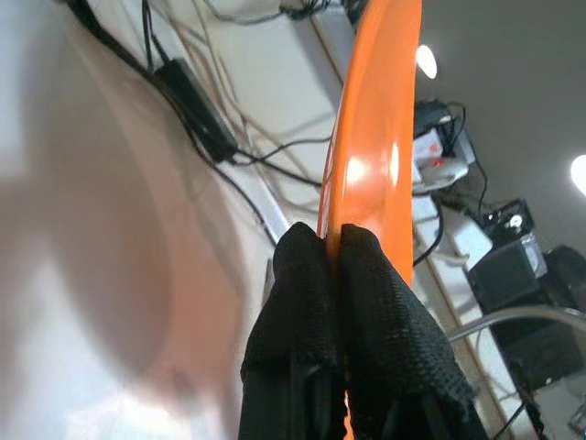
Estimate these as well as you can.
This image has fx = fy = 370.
1. What's the depth of point [569, 276] in this frame? In cm, please.
75.8 cm
2. distance from camera to point [338, 254]? In cm, please.
8.7 cm
3. What is the distance between the camera and point [44, 254]? In cm, please.
15.1 cm
